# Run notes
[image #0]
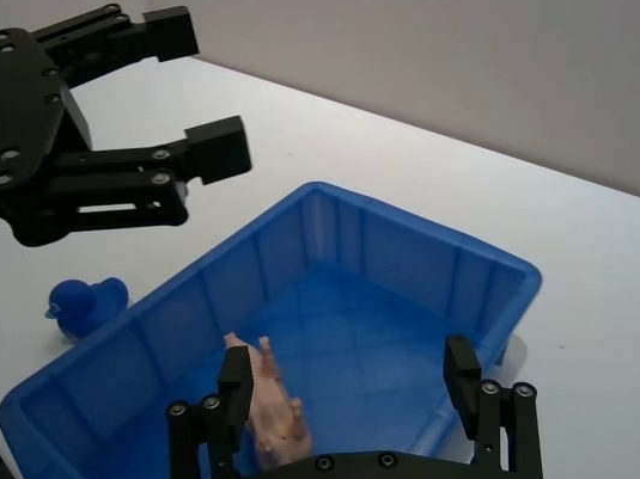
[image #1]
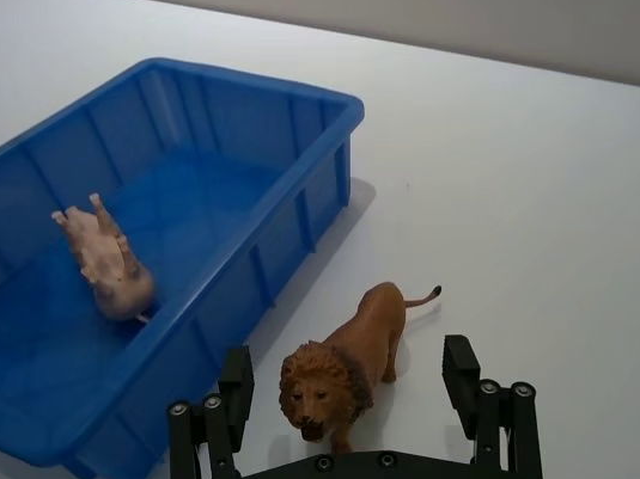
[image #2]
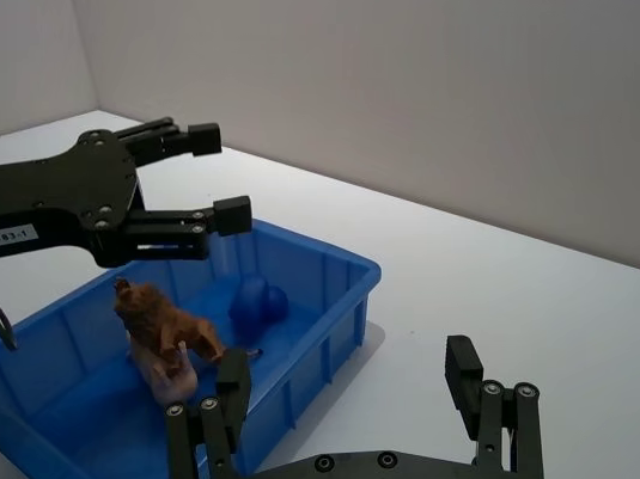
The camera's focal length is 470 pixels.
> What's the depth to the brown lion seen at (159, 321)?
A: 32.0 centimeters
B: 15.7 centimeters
A
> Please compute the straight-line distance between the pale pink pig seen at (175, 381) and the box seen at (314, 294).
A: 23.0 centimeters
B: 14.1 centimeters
B
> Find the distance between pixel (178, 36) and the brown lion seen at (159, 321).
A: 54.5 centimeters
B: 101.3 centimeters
A
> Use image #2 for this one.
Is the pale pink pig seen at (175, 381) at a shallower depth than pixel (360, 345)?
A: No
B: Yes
B
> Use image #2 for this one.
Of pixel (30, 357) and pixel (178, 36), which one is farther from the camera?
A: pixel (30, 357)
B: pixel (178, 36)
B
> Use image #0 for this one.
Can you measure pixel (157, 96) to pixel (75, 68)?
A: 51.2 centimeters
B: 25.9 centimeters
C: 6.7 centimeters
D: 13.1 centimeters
A
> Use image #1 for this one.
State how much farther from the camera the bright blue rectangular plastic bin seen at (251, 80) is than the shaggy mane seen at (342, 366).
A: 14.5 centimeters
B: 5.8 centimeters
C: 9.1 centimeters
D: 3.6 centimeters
A
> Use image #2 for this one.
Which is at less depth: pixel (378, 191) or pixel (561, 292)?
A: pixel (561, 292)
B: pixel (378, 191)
A
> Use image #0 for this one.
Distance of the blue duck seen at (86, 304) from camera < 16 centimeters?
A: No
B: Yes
A
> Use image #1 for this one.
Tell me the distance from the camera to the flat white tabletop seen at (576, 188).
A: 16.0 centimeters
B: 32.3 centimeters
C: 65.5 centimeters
B
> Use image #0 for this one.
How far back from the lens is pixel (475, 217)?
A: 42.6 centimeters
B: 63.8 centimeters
A
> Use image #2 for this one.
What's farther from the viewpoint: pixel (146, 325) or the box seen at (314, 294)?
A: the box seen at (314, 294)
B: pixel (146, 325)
A
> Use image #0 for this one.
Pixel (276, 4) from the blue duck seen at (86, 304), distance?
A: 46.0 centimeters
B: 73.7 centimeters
A
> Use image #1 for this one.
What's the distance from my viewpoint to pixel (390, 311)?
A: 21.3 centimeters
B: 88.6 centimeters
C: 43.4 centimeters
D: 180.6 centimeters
A
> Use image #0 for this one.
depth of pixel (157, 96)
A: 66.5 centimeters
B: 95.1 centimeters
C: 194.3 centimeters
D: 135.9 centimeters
A
